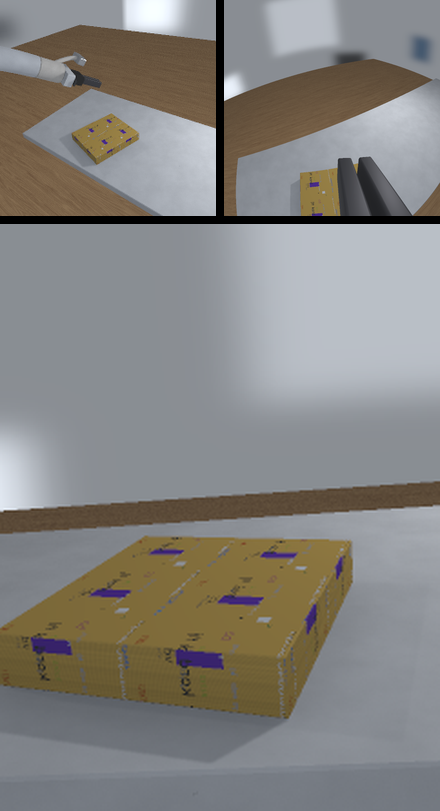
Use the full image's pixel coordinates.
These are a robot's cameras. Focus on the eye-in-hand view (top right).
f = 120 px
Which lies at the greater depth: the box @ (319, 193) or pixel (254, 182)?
pixel (254, 182)

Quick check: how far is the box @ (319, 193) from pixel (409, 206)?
11.4 in

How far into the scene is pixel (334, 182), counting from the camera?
12.1 in

